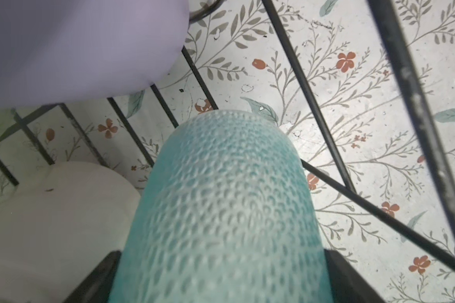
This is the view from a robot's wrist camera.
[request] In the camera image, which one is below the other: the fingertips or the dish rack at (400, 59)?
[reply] the fingertips
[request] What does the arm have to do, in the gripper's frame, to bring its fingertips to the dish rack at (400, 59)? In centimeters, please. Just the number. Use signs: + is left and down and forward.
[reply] (-4.4, -7.1, 0.2)
